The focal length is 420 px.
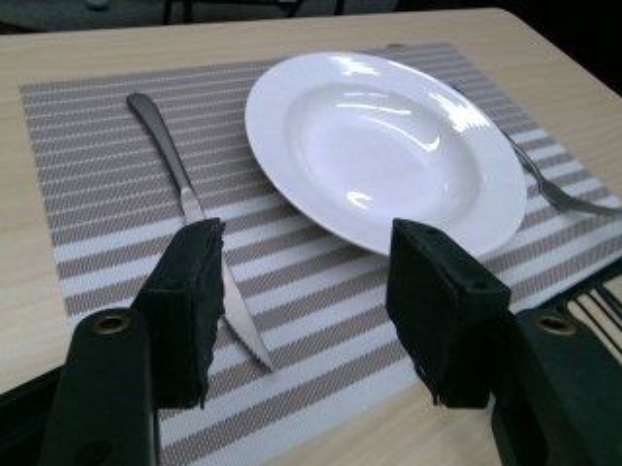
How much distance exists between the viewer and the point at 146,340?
0.064 meters

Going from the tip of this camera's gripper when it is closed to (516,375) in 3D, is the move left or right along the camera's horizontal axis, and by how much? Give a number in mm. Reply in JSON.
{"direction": "right", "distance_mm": 33}

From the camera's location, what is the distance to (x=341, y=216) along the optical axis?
263 millimetres

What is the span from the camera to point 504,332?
2.90 inches

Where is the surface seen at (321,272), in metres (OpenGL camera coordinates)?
(0.006, -0.025, -0.271)

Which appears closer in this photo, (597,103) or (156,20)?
(597,103)

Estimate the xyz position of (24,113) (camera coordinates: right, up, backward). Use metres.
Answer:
(-0.203, 0.085, -0.279)

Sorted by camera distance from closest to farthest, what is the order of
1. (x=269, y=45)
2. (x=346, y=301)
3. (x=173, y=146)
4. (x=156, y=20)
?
1. (x=346, y=301)
2. (x=173, y=146)
3. (x=269, y=45)
4. (x=156, y=20)

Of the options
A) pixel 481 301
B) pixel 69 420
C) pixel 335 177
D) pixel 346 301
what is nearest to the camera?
pixel 69 420

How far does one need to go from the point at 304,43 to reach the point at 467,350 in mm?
411

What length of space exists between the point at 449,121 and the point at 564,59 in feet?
1.019

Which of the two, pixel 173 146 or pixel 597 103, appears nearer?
pixel 173 146

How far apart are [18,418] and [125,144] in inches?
10.23

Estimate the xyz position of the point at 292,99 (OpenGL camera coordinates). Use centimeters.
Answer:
(-1.5, 10.1, -32.2)

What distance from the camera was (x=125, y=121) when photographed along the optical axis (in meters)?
0.301

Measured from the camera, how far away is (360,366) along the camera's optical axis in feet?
0.796

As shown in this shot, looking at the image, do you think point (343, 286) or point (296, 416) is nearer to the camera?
point (296, 416)

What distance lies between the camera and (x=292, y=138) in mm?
309

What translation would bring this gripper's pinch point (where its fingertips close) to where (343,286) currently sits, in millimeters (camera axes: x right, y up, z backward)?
(21, -26, -156)

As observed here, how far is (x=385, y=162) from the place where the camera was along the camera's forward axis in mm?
340

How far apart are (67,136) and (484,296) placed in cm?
29.5

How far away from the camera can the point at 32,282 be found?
0.706ft

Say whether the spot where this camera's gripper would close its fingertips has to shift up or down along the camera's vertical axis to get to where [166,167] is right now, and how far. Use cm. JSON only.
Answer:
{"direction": "up", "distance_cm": 5.3}

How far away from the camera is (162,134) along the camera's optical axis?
0.968ft

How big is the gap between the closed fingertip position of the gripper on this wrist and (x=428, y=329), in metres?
0.040

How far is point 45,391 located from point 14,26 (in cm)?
163.4

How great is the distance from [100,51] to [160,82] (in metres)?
0.061
